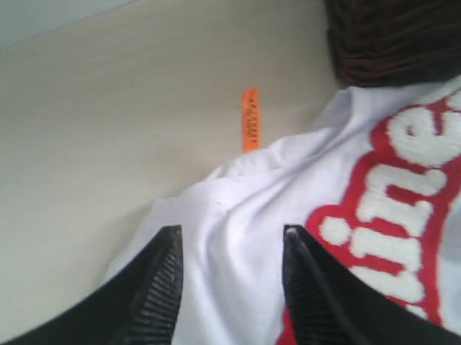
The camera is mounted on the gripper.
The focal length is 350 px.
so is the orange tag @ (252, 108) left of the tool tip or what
No
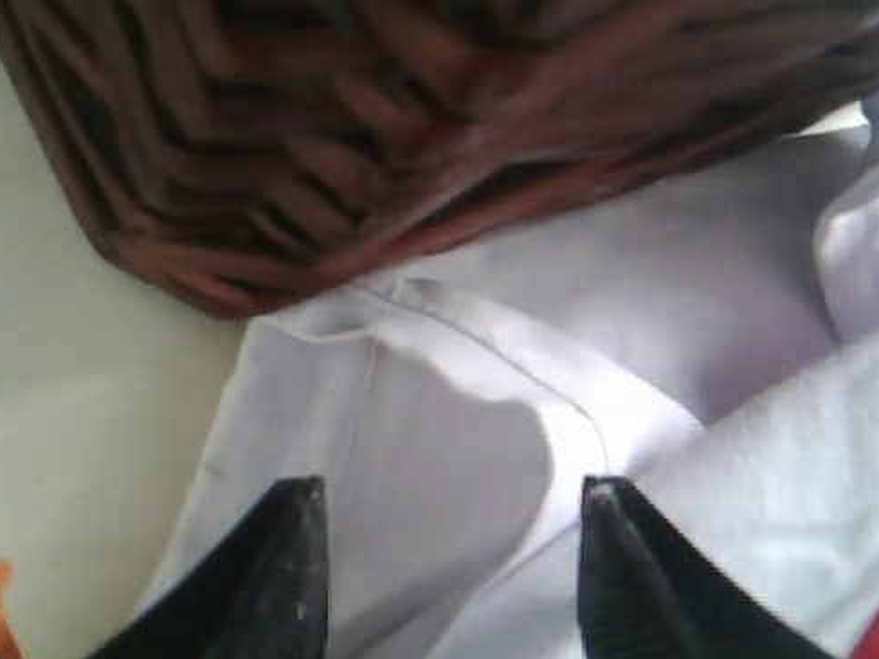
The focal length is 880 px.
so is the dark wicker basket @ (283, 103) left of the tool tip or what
Yes
